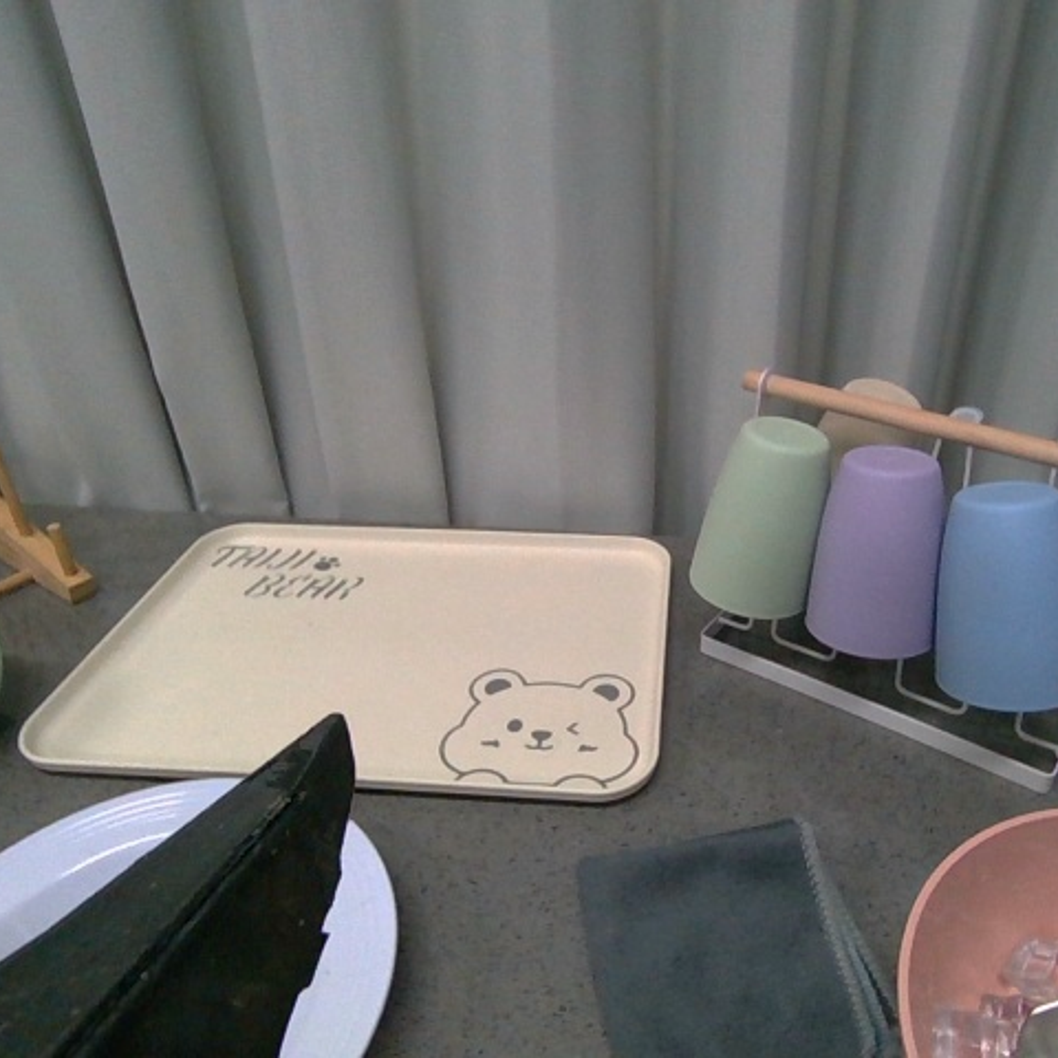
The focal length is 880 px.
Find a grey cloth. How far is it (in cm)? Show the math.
Location: (726, 946)
Opposite edges: (594, 985), (861, 934)
Size in the image = √((861 − 594)² + (985 − 934)²) = 272 px
True size ≈ 12.2 cm
Distance = focal length × true size ÷ size in the image = 880 × 12.2 ÷ 272 = 39.5 cm
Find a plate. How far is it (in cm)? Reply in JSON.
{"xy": [51, 884], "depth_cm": 40.9}
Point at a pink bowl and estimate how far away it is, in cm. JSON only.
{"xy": [1019, 946], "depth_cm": 35.5}
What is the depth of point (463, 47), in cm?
56.7
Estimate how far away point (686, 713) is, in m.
0.55
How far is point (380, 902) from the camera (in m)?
0.39
